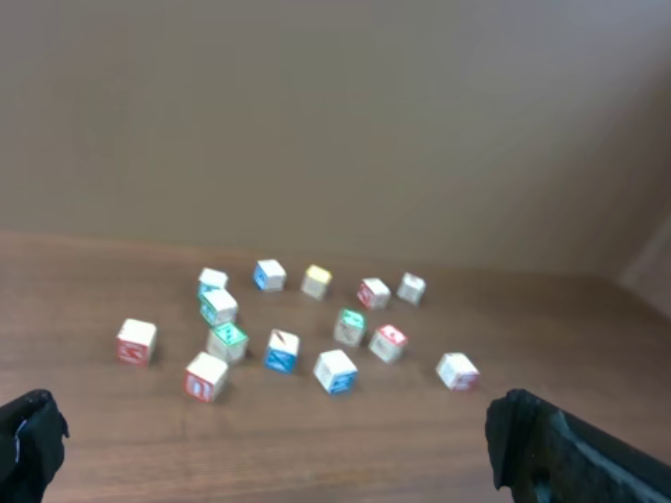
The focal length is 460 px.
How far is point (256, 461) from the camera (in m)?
0.398
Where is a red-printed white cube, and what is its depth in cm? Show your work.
Position in the image: (136, 340)
Opposite edges: (131, 362), (140, 321)
Span in the image = √((140 − 131)² + (362 − 321)²) = 42 px
Actual span ≈ 4.1 cm
Distance = focal length × actual span ÷ span in the image = 460 × 4.1 ÷ 42 = 44.9 cm
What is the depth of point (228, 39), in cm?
53.1
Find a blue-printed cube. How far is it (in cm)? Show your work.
Position in the image: (283, 351)
Opposite edges: (278, 371), (286, 333)
Span in the image = √((286 − 278)² + (371 − 333)²) = 39 px
Actual span ≈ 4.2 cm
Distance = focal length × actual span ÷ span in the image = 460 × 4.2 ÷ 39 = 49.5 cm
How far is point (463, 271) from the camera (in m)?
0.825
